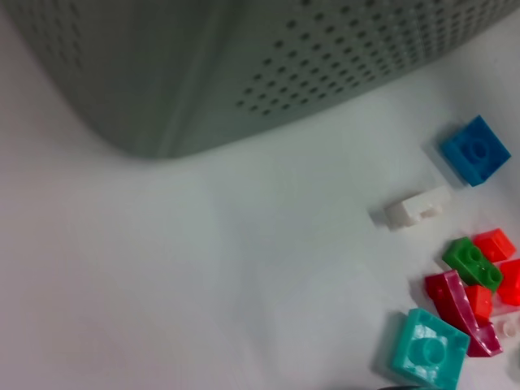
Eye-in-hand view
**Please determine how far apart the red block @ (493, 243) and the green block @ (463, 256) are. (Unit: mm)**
The distance is about 19 millimetres.

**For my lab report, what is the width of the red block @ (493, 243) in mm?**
It measures about 15 millimetres.

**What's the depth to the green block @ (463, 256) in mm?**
It's about 271 millimetres away.

